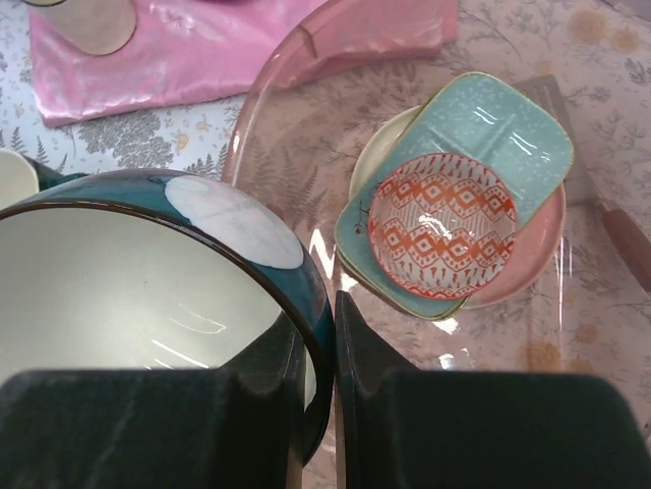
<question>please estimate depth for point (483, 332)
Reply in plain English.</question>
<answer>The distance between the lens and point (483, 332) is 390 mm.</answer>
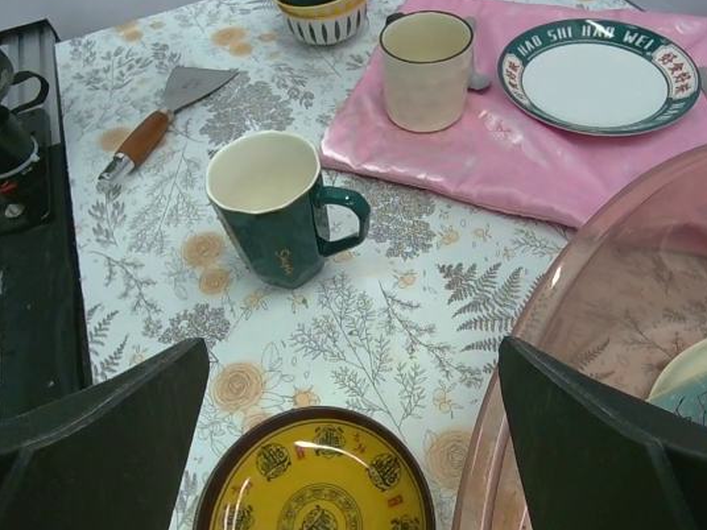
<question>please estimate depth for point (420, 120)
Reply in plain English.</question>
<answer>The distance between the lens and point (420, 120) is 526 mm.</answer>
